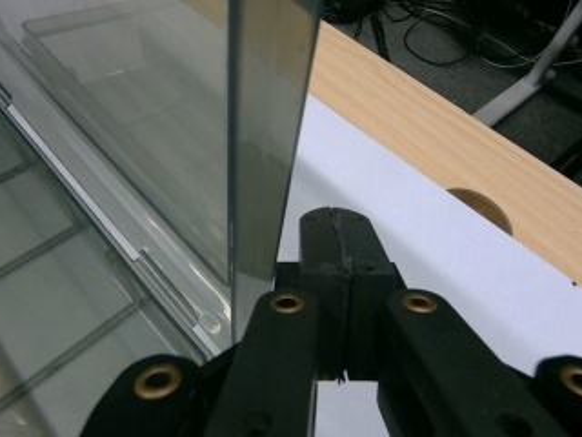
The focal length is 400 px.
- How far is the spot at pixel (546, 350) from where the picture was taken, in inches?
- Close to 6.4 inches.
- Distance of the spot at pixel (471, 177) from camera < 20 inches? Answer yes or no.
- Yes
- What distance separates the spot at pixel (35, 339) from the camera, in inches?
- Approximately 5.9 inches.
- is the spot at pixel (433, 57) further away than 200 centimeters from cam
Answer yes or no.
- No
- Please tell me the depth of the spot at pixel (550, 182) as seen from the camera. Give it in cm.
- Close to 25.4 centimeters.
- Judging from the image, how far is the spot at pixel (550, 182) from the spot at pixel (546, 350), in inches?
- The distance is about 5.3 inches.
